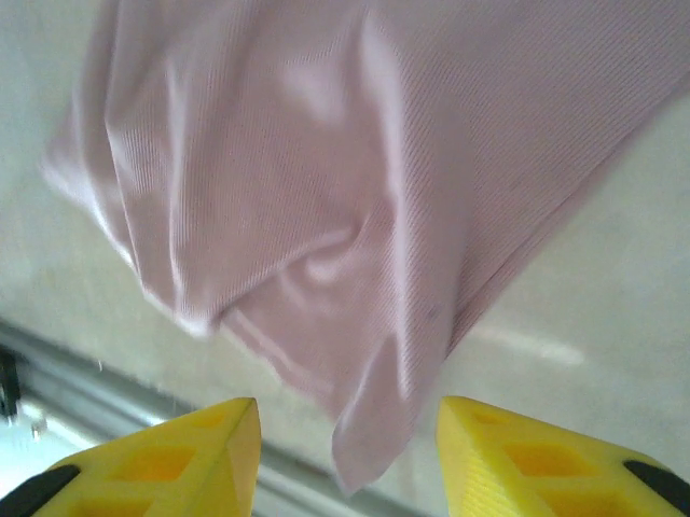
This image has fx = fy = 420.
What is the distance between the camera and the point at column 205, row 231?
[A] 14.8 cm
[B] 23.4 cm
B

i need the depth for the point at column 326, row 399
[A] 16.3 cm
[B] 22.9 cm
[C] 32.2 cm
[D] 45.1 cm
B

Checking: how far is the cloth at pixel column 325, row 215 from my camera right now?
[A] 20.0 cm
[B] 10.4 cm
A

